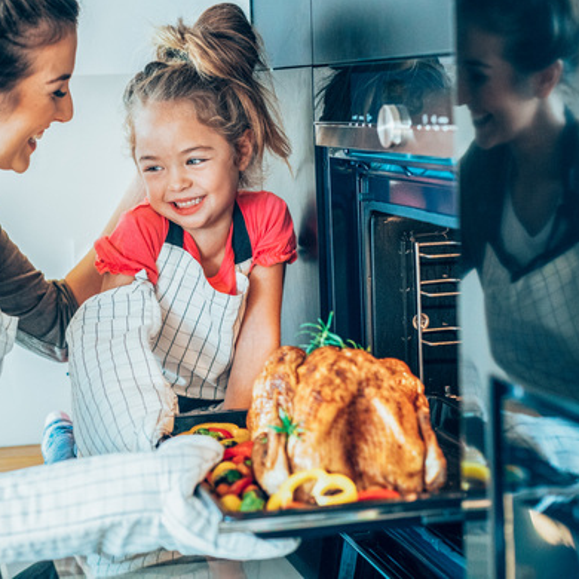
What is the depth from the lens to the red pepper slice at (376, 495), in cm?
92.1
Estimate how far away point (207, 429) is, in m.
1.190
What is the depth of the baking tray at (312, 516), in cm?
87.5
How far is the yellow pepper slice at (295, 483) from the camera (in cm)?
92.6
